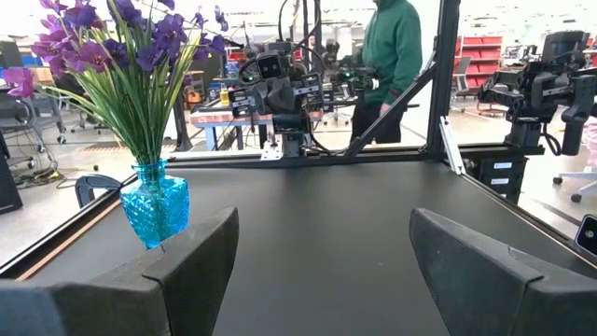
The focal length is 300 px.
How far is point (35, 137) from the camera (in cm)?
390.1
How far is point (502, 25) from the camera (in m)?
4.295
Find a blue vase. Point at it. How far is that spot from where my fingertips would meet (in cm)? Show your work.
Where the fingertips would meet: pixel (328, 223), depth ≈ 11.0 cm
Blue vase: pixel (154, 197), depth ≈ 40.3 cm
Forward = object depth − fingertip depth = 40.3 − 11.0 = 29.3 cm
Right of the fingertips ≈ -20.6 cm
Down from the fingertips ≈ 1.7 cm
Straight-line distance = √(forward² + right² + down²) = √(29.3² + (-20.6)² + 1.7²) = 35.9 cm
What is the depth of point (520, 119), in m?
0.765
